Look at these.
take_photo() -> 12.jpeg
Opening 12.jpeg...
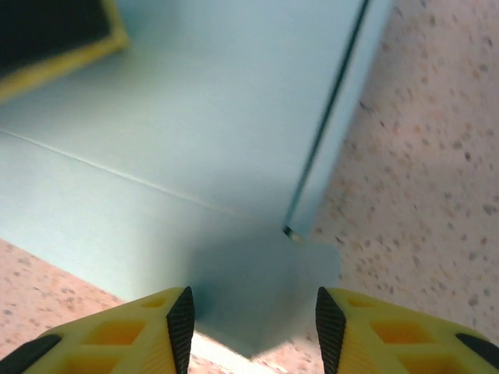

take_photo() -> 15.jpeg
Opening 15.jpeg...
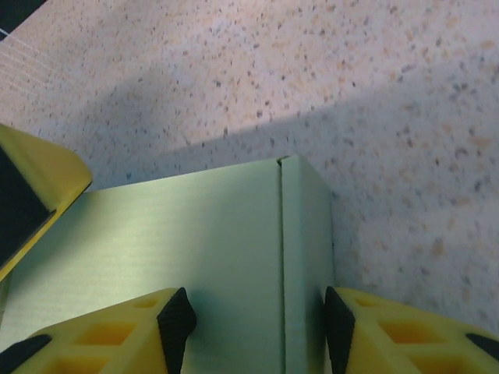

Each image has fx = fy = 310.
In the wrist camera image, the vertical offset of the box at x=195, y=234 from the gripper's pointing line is 0.015 metres up.
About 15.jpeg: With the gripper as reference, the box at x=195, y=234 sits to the left.
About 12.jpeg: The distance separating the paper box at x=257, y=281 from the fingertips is 0.007 metres.
